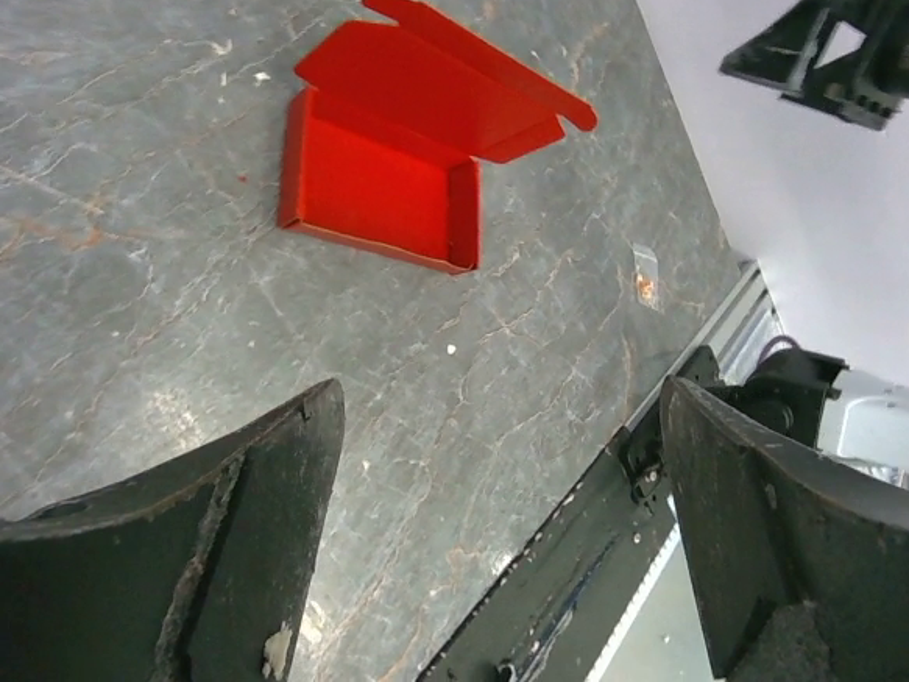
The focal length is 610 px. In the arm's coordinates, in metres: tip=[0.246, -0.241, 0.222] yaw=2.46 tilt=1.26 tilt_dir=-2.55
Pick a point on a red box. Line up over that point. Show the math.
Red box: at (410, 97)
Spot straight below the gripper: (213, 438)
Error right in the picture ≈ 0.067 m
Error up in the picture ≈ 0.192 m
Picture right, in the arm's axes = (cos(yaw), sin(yaw)) = (cos(2.46), sin(2.46)) = (-0.777, 0.630)
Picture up, in the arm's axes = (-sin(yaw), cos(yaw)) = (-0.630, -0.777)
Move = error right * picture right + error up * picture up = 0.067 * (-0.777, 0.630) + 0.192 * (-0.630, -0.777) = (-0.173, -0.107) m
Target = tip + move = (0.246, -0.241) + (-0.173, -0.107) = (0.073, -0.348) m
Distance to move = sqrt((-0.173)^2 + (-0.107)^2) = 0.203 m
Lined up before moving (within 0.02 m)? 0.203 >= 0.02, so no
